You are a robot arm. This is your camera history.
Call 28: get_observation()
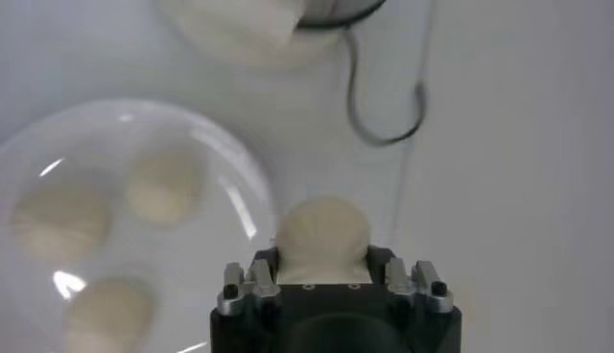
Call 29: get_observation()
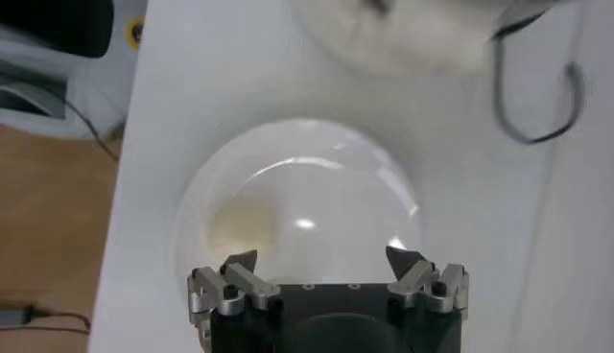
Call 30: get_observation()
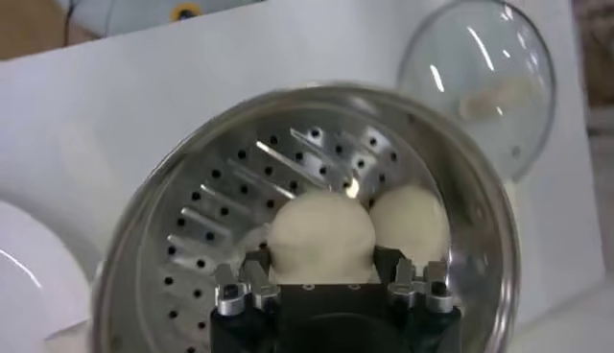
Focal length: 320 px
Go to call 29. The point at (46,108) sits 806 millimeters from the camera.
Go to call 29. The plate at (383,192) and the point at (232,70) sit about 246 millimeters from each other.
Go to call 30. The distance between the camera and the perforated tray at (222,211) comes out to 251 millimeters.
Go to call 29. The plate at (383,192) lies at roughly 416 millimeters from the camera.
